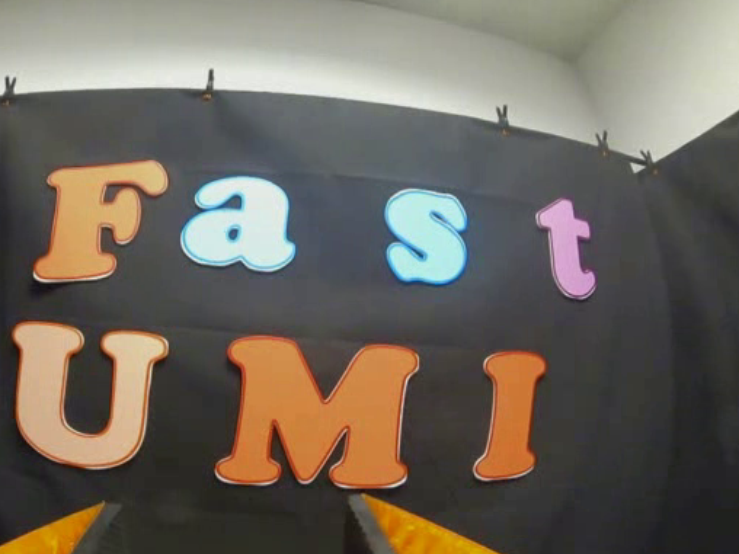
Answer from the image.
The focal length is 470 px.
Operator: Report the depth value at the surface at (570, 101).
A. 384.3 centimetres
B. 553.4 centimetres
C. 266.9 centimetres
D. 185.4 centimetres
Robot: C
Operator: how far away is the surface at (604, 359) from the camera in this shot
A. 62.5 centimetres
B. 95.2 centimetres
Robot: B
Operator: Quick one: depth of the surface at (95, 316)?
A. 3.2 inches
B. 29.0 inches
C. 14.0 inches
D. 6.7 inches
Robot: B
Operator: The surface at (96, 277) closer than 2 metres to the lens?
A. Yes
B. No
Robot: A
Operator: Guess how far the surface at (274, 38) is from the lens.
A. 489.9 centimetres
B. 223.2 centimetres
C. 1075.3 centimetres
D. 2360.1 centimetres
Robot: B
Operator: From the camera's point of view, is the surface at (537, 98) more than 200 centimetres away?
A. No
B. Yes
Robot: B
